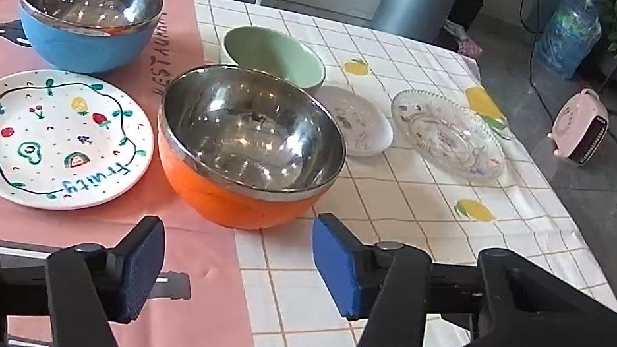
> the orange bowl how wide
[centimeters]
11.4
> In the actual world, the painted plate at x=57, y=139 is how far from the orange bowl at x=250, y=147 (centimeters)?
13.9
> How far back from the lens is the orange bowl (centimeters)?
34.7
